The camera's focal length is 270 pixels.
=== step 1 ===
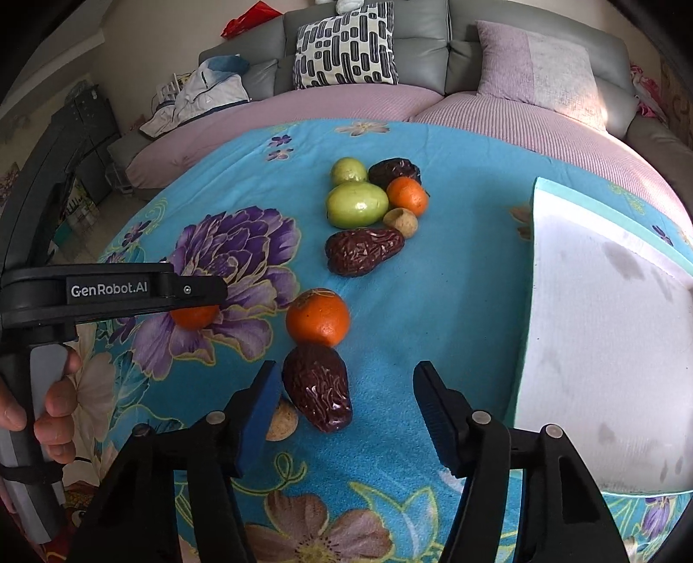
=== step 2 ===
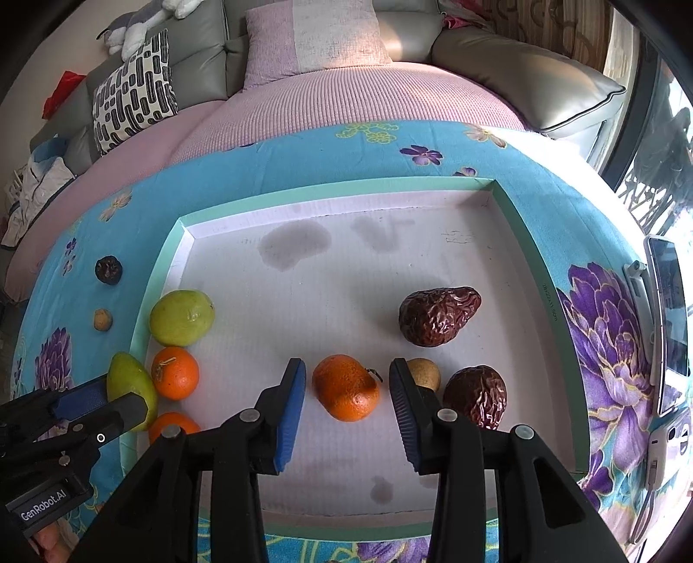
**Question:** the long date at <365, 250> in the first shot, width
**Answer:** Looks like 0.030 m.

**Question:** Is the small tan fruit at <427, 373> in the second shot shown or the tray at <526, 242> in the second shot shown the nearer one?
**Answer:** The small tan fruit is closer to the camera.

